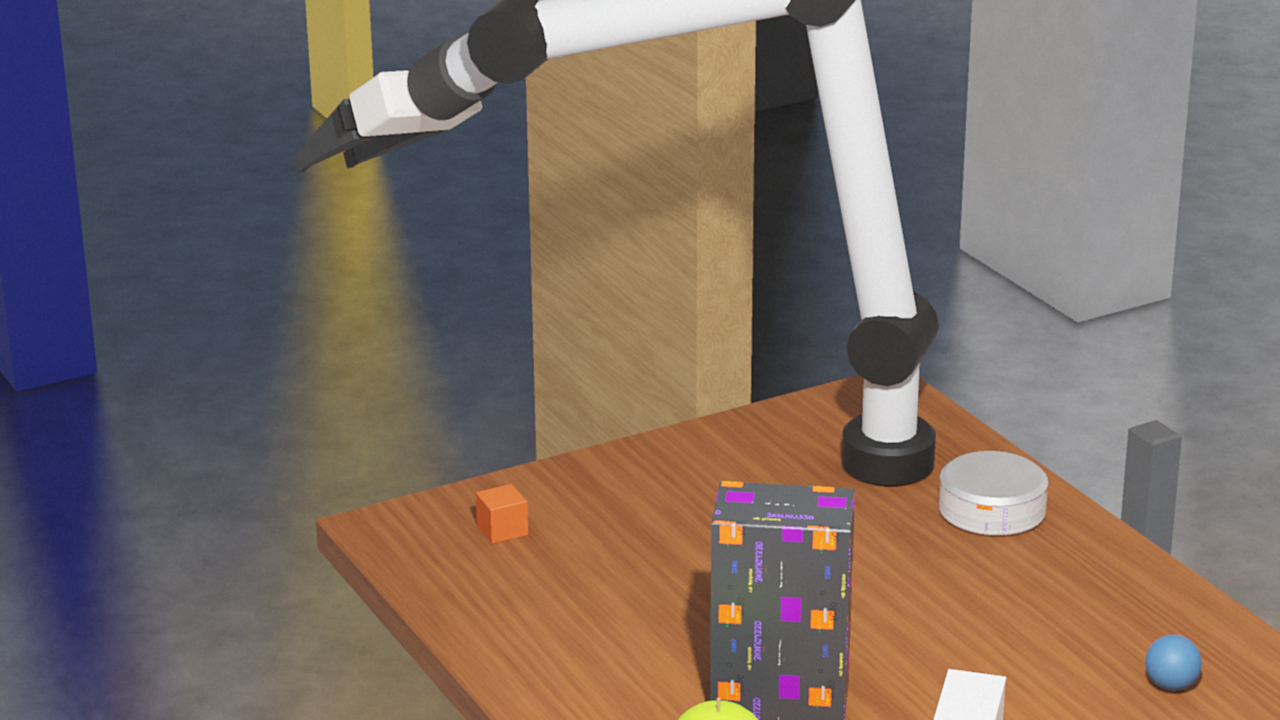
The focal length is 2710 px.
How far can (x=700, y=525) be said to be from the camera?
215.5 cm

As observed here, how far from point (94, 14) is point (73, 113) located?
0.558 m

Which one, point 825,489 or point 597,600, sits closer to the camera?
point 825,489

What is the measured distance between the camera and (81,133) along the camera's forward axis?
5.018 m

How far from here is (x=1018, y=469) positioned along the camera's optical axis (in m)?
2.161

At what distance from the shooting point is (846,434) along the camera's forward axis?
7.280 ft

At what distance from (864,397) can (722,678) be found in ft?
1.265

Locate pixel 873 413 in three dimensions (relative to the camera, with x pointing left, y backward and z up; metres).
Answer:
(-0.189, -2.198, -0.043)

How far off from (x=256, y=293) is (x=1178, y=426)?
1.487m

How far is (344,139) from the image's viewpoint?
2.214 metres

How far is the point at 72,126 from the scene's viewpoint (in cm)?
504.9

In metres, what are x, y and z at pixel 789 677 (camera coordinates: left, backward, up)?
(-0.104, -1.888, -0.221)

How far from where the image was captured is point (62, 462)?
3.893 metres

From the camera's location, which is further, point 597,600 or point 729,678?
point 597,600

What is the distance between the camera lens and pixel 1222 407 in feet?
13.188

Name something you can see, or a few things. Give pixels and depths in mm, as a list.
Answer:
- ball (1173, 662): 1918 mm
- box (782, 599): 1860 mm

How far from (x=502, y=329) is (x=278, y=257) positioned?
18.71 inches
